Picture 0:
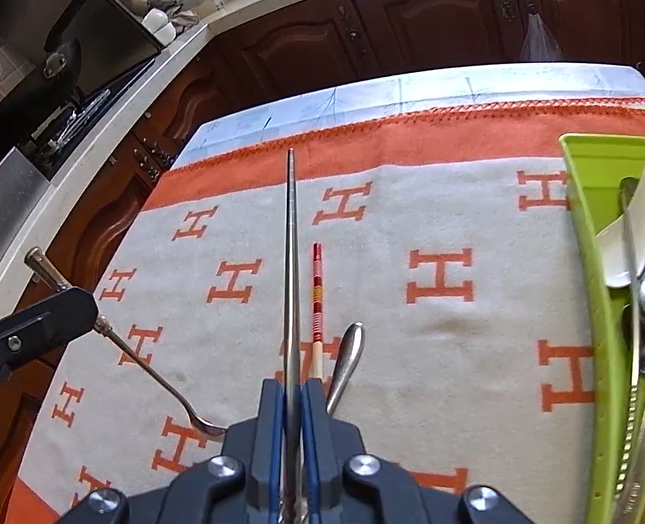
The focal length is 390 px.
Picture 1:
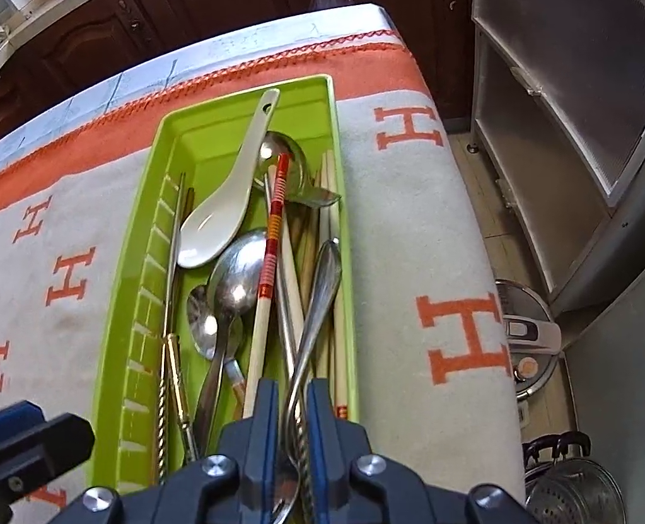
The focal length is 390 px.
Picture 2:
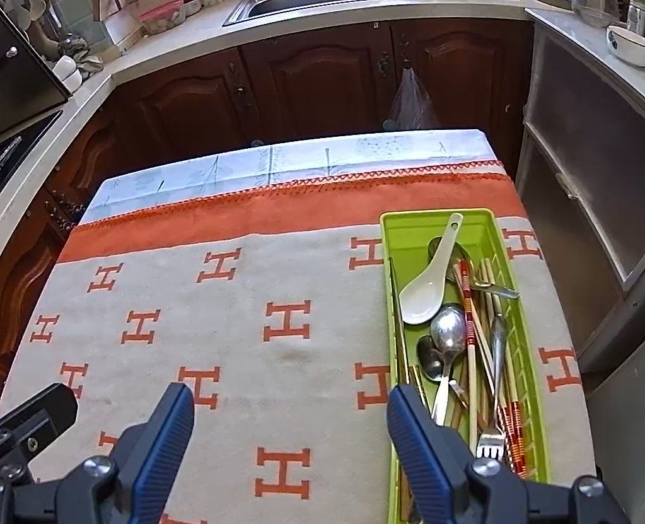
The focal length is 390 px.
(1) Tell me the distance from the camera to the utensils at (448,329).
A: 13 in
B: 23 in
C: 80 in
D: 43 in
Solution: A: 13 in
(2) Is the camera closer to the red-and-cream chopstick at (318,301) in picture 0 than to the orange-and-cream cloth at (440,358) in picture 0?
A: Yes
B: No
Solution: B: No
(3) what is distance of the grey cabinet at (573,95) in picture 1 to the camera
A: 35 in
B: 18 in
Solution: B: 18 in
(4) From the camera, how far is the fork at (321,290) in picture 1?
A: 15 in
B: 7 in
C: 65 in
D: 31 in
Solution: B: 7 in
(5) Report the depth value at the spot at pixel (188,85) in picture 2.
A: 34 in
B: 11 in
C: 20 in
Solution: A: 34 in
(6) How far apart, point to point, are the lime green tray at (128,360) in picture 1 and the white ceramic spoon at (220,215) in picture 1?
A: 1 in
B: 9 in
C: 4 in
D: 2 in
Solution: C: 4 in
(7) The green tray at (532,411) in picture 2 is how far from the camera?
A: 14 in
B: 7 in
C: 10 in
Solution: C: 10 in
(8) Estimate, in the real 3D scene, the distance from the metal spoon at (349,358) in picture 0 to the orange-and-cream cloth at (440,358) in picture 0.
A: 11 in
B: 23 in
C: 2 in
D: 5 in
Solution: C: 2 in
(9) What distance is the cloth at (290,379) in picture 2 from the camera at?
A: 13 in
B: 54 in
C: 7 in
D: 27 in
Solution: A: 13 in
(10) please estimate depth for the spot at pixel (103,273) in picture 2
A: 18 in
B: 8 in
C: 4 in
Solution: A: 18 in
